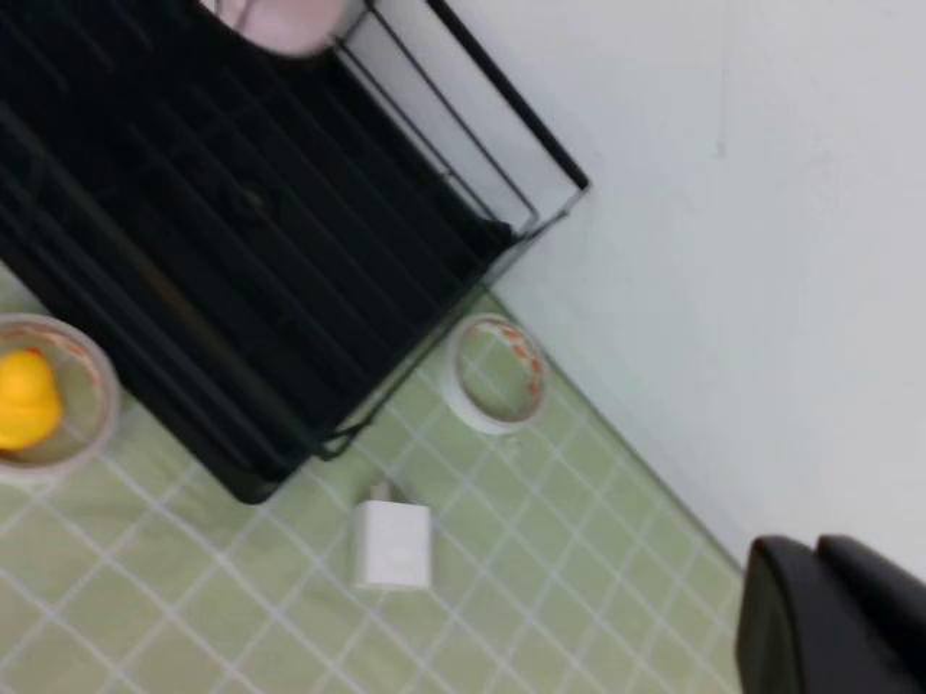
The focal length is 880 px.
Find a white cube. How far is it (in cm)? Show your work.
Location: (391, 531)
Endpoints: (392, 502), (392, 589)
Span in the image = 589 - 502 = 87 px
Real span ≈ 5.2 cm
Depth = focal length × real span / span in the image = 880 × 5.2 / 87 = 52.6 cm
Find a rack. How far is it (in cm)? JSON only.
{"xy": [239, 213], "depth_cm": 56.2}
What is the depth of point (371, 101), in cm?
64.7
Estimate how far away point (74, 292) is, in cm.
48.8
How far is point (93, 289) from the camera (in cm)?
49.2
